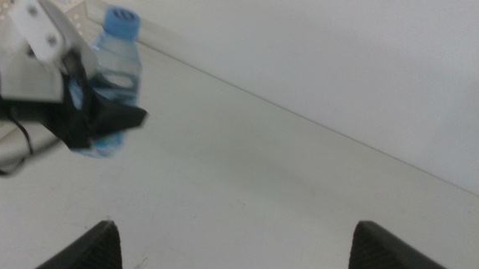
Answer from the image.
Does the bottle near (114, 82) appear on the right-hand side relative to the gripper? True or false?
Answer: False.
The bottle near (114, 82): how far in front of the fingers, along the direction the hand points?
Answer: Looks like 250 millimetres.
